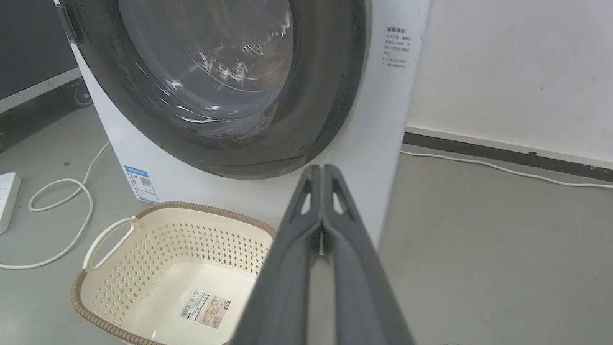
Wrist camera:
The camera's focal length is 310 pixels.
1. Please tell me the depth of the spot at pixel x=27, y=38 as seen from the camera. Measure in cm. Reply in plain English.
Seen from the camera, the spot at pixel x=27, y=38 lies at a depth of 97.0 centimetres.
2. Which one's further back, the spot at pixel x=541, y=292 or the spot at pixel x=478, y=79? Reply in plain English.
Between the spot at pixel x=541, y=292 and the spot at pixel x=478, y=79, the greater distance from the camera belongs to the spot at pixel x=478, y=79.
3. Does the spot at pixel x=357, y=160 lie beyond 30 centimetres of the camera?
Yes
